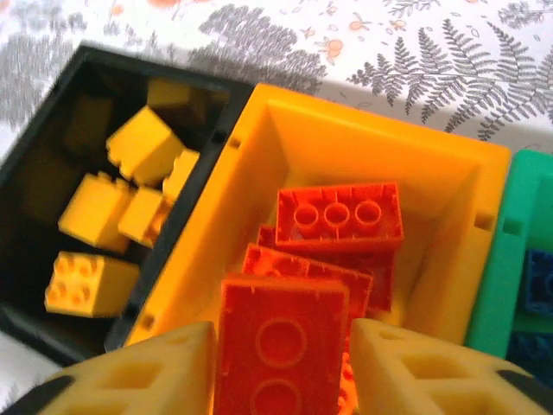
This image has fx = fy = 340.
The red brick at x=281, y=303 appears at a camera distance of 0.085 m.
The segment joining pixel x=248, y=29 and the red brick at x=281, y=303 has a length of 0.270 m.
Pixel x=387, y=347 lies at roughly 0.073 m from the camera.
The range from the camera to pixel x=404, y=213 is 0.209 m.
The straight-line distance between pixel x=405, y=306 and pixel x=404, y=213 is 0.056 m.
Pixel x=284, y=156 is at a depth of 0.209 m.
